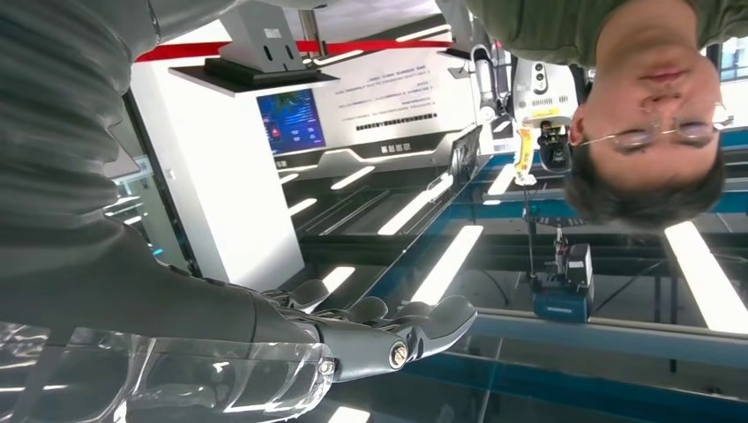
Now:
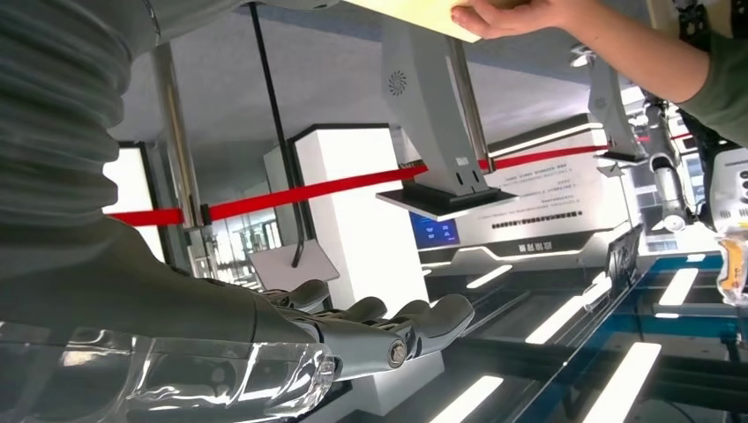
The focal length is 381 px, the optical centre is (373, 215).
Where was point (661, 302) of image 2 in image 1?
[490, 192]
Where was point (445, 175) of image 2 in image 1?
[249, 48]
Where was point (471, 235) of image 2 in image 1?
[336, 138]
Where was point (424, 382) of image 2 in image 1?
[284, 280]
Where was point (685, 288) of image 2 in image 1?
[508, 180]
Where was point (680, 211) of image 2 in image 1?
[492, 103]
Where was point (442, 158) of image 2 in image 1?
[245, 27]
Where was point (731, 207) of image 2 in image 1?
[527, 98]
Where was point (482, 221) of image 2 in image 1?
[346, 123]
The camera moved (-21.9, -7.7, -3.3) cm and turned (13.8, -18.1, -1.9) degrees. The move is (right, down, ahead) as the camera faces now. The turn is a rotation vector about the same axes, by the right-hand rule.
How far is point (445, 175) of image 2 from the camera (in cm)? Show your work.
Same point in image 1: (249, 48)
Lens distortion: small
Without the rotation = (249, 48) rotated by (-13.8, 18.1, 1.9) degrees = (381, 153)
Parallax in x = 381 - 445 = -64 px
Pixels from centre = 381 - 373 = 8 px
Depth = (focal length × move right - pixels from centre × move ahead) / parallax = (381 × (-21.9) - 8 × (-3.3)) / (-64) = (-8343.9 - (-26.4)) / (-64) = -8317.5 / (-64) = 130.0 cm
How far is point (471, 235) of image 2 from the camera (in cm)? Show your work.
Same point in image 1: (336, 138)
Lens distortion: small
Without the rotation = (336, 138) rotated by (-13.8, 18.1, 1.9) degrees = (459, 232)
Parallax in x = 459 - 471 = -12 px
Pixels from centre = 459 - 373 = 86 px
Depth = (focal length × move right - pixels from centre × move ahead) / parallax = (381 × (-21.9) - 86 × (-3.3)) / (-12) = (-8343.9 - (-283.8)) / (-12) = -8060.1 / (-12) = 671.7 cm
